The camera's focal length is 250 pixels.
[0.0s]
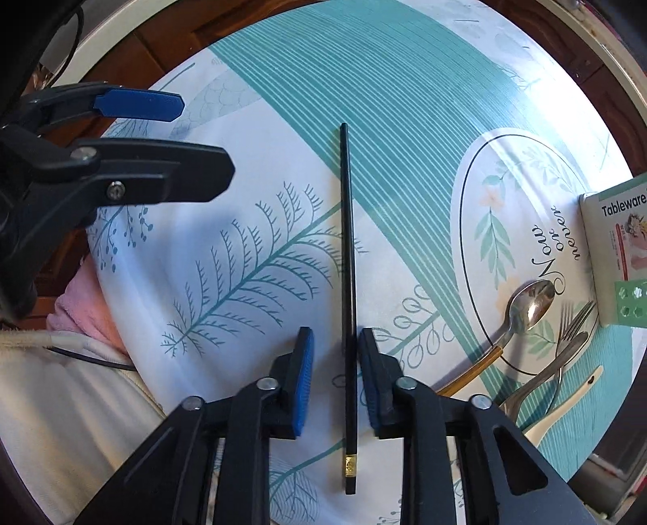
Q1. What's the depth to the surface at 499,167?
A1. Approx. 11.5 centimeters.

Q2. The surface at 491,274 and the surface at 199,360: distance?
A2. Approx. 16.7 centimeters.

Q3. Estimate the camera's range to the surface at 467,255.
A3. Approx. 11.6 centimeters.

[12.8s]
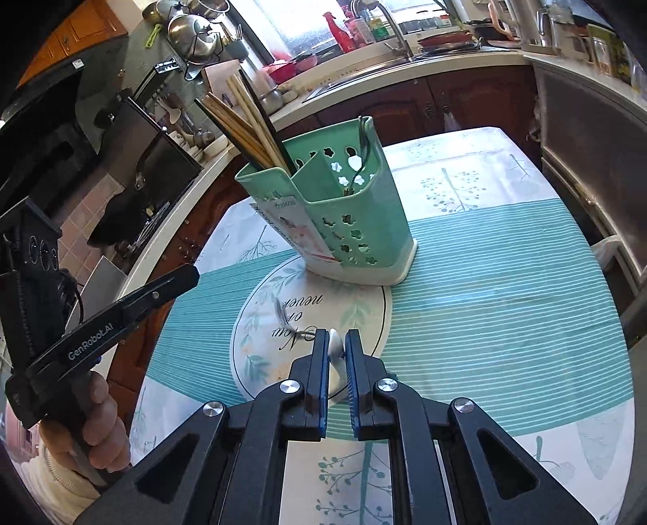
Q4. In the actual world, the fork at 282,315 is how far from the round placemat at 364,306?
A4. Approx. 9.4 centimeters.

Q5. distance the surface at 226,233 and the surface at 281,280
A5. Approx. 27.2 centimeters.

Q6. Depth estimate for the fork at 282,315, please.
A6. Approx. 26.9 centimeters.

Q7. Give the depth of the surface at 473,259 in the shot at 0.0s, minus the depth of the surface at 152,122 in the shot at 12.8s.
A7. -44.8 centimeters.

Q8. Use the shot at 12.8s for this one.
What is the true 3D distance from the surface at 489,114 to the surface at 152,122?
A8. Approx. 115.0 centimeters.

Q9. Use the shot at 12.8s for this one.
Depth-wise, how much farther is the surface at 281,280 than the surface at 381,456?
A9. Approx. 16.5 centimeters.

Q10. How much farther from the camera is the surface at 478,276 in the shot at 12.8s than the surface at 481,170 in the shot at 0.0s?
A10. 7.5 centimeters.

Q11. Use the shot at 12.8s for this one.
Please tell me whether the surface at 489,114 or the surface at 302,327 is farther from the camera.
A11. The surface at 489,114.

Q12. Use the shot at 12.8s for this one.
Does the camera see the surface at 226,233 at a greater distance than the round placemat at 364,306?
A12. Yep.

